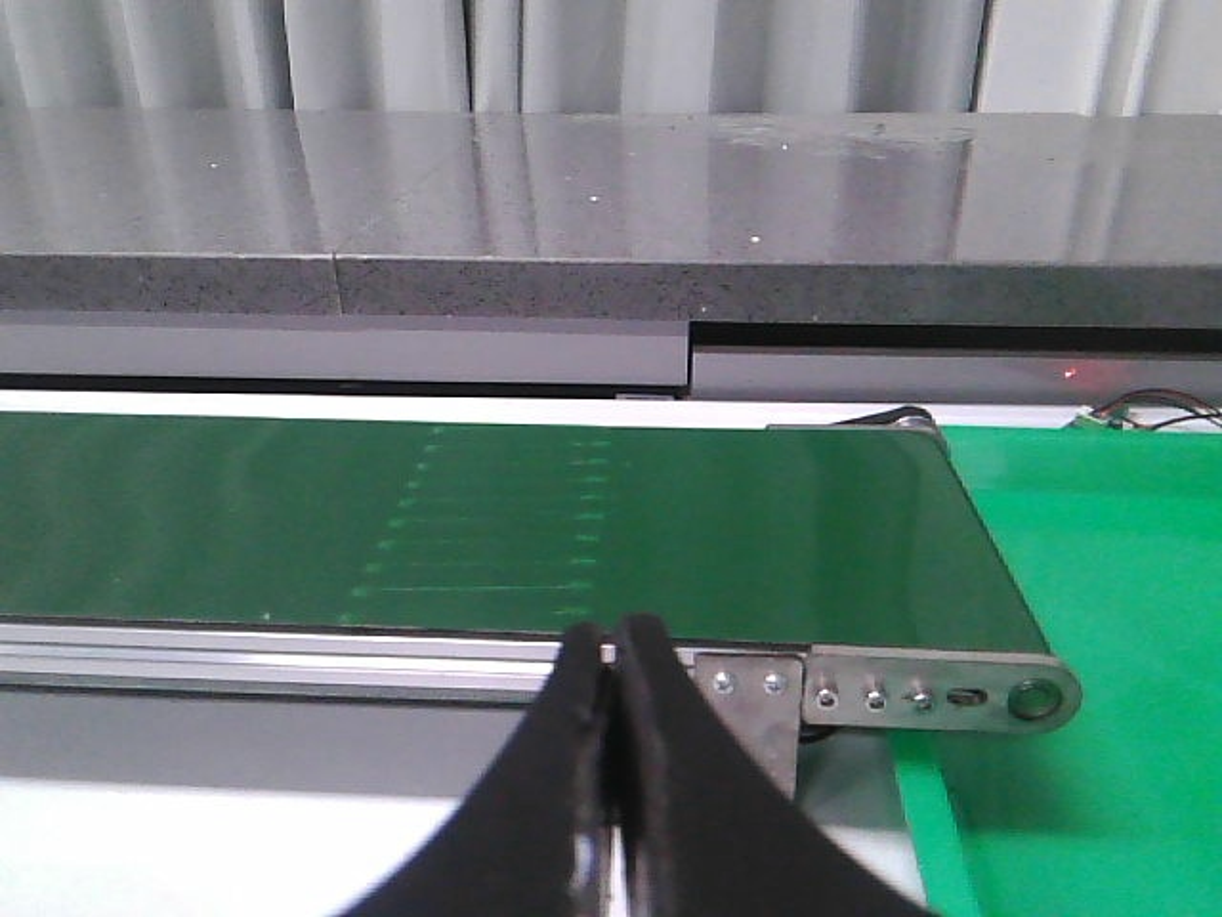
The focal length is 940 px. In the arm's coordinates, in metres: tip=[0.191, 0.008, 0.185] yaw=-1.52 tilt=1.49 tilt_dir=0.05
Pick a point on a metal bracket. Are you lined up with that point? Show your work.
Metal bracket: pixel (753, 692)
Going straight down, the gripper lands: below the image
Gap right in the image ≈ 0.043 m
Gap up in the image ≈ 0.143 m
Image right, in the arm's axes = (cos(yaw), sin(yaw)) = (cos(-1.52), sin(-1.52)) = (0.051, -0.999)
Image up, in the arm's axes = (-sin(yaw), cos(yaw)) = (0.999, 0.051)
Move = gap right × image right + gap up × image up = 0.043 × (0.051, -0.999) + 0.143 × (0.999, 0.051) = (0.145, -0.036) m
New position = tip + move = (0.191, 0.008) + (0.145, -0.036) = (0.336, -0.028) m
Distance to move = √(0.145² + (-0.036)²) = 0.149 m
Lined up (within 0.02 m)? 0.149 ≥ 0.02, so no
